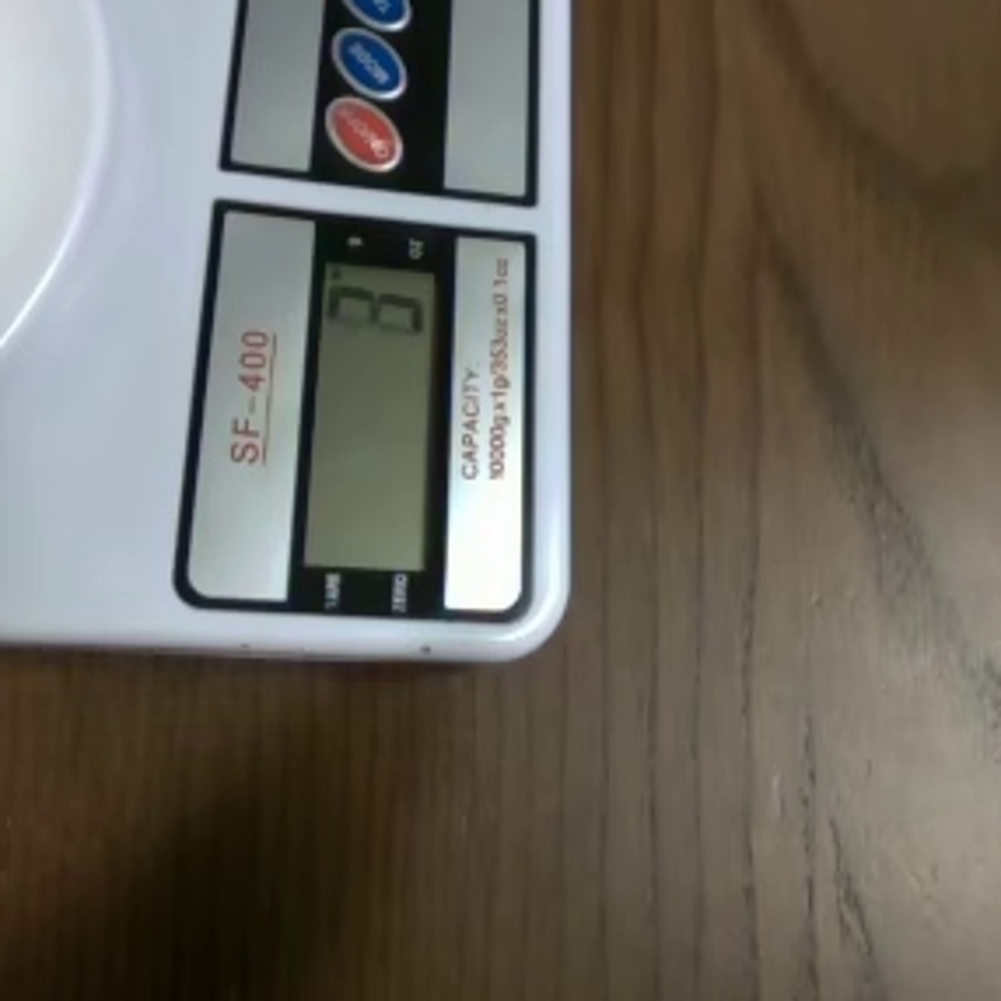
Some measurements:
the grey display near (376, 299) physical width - 2 centimetres.
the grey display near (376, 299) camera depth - 19 centimetres.
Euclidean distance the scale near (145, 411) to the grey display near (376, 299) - 4 centimetres.
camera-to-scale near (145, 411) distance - 18 centimetres.
